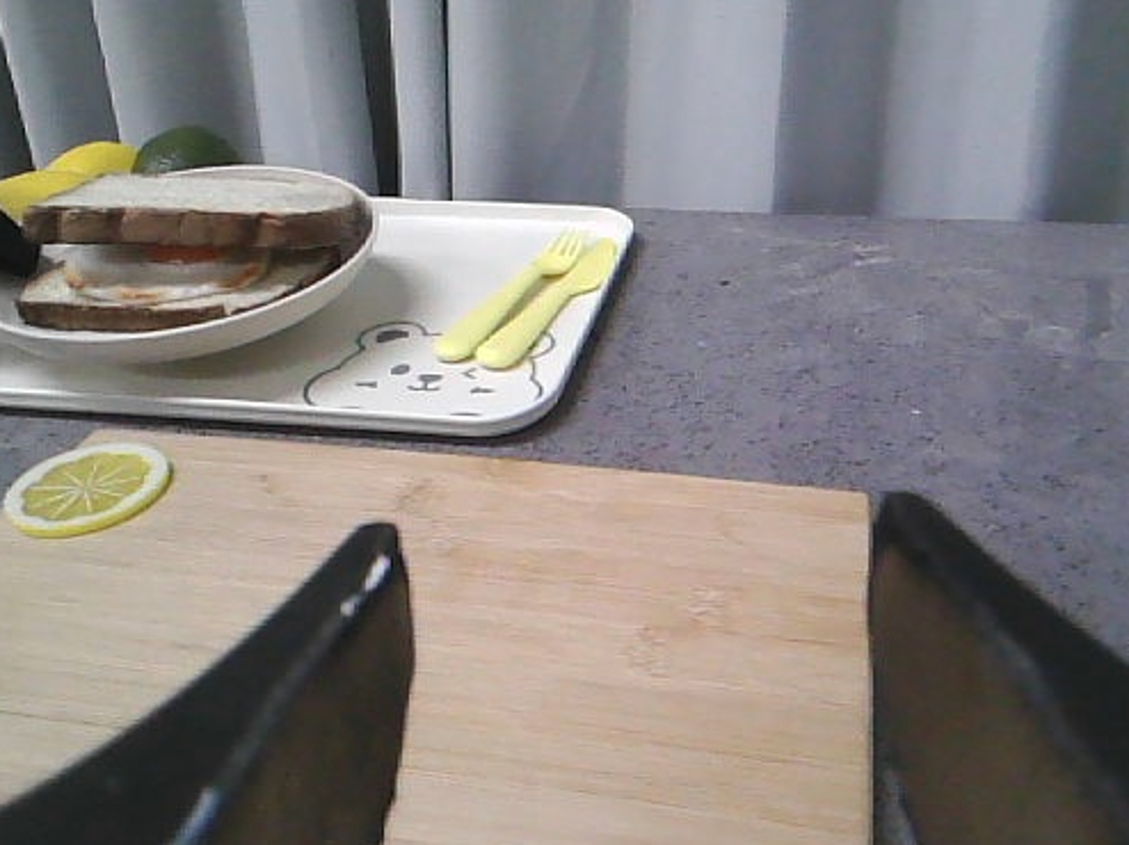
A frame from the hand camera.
To put the bread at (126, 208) where the tray at (355, 366) is, should it go right or left in the photo?
=> right
Horizontally in the photo, is the path from the tray at (355, 366) to the sandwich to the right or to the left?
=> left
For moving the bread to the tray at (355, 366), state the direction in the image: up or down.
=> down
